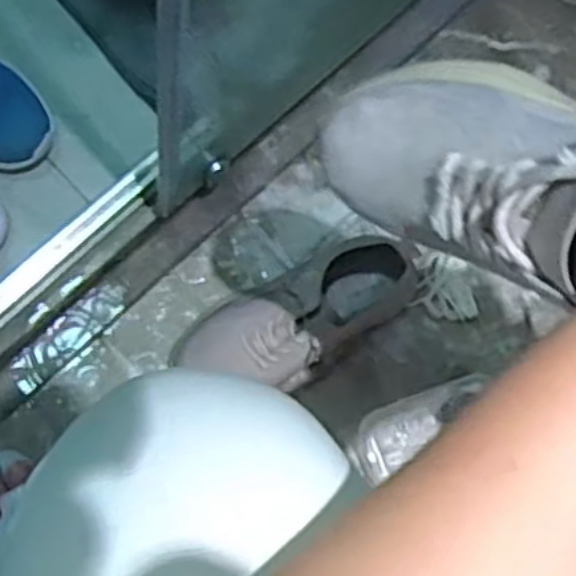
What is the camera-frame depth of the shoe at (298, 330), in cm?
82.7
